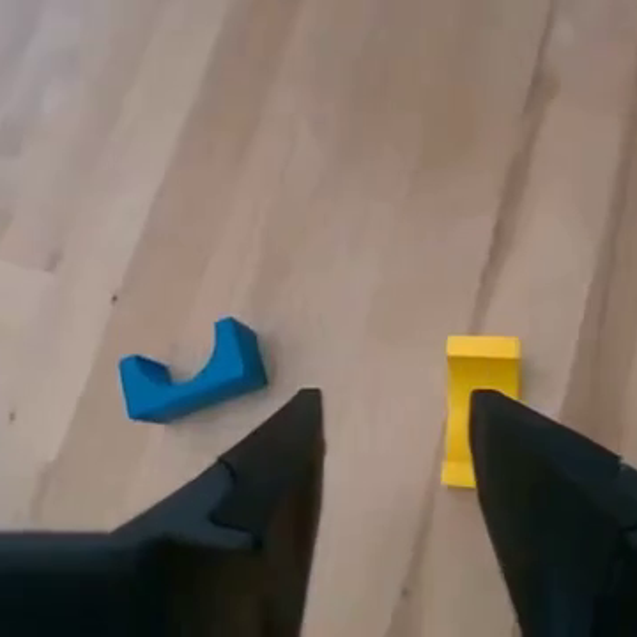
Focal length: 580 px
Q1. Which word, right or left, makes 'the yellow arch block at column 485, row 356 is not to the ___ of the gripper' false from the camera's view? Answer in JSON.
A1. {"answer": "right"}

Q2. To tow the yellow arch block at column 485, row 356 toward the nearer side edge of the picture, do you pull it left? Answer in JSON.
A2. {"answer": "no"}

